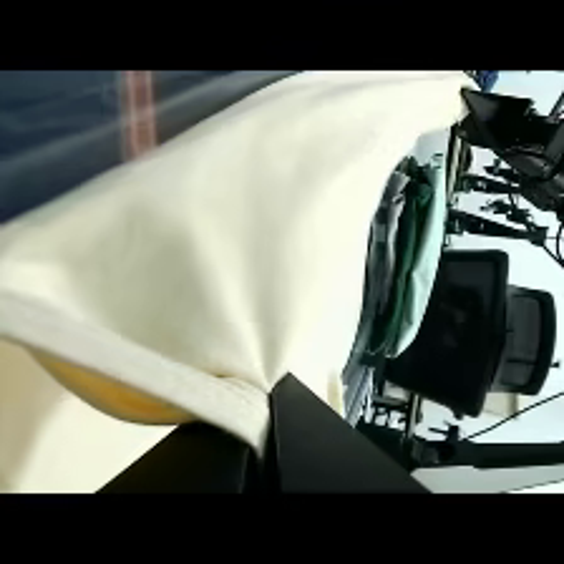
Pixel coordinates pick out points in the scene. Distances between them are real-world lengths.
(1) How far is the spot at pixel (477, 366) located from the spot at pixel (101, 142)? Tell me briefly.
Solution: Around 5.5 feet.
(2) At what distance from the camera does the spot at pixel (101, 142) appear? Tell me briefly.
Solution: 0.9 feet, roughly.
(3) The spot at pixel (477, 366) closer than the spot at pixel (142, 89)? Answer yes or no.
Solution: No
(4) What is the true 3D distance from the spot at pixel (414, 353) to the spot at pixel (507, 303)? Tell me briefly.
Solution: Somewhere around 1.0 feet.
